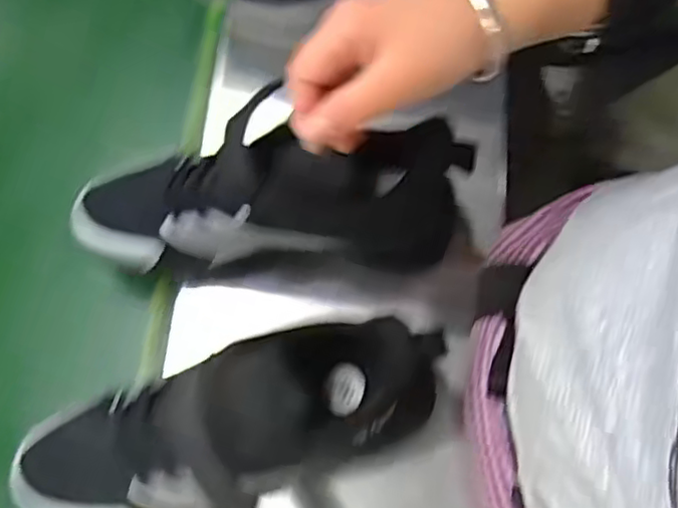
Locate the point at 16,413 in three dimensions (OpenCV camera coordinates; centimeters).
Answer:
(-25.3, 12.5, 50.8)

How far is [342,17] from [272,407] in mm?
216

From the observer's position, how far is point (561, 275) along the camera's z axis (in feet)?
1.02

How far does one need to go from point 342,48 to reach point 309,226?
14.3 cm

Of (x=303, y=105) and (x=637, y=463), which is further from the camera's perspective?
(x=303, y=105)

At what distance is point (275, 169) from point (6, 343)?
28.9 cm

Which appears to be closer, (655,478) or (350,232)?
(655,478)

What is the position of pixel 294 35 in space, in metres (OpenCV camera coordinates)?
(-0.035, -0.171, 0.515)

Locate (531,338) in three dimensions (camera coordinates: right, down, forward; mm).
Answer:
(91, 40, 315)

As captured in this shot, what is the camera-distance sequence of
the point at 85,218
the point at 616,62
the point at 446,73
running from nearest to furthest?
the point at 446,73
the point at 616,62
the point at 85,218

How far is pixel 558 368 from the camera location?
11.36 inches

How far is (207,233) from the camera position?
41.9cm

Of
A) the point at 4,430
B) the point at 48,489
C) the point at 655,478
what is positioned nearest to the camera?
the point at 655,478

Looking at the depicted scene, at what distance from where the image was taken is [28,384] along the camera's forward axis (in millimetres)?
519

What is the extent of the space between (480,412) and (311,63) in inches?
8.92

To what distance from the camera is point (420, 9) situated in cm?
30.5

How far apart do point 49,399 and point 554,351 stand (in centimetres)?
40.4

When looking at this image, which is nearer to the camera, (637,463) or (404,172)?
(637,463)

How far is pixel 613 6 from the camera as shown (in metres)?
0.33

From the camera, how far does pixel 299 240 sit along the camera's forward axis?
441 mm

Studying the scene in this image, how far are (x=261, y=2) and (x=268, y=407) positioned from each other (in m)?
0.31

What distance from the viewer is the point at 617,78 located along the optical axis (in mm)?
361

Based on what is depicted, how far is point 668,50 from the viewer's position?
0.36 metres
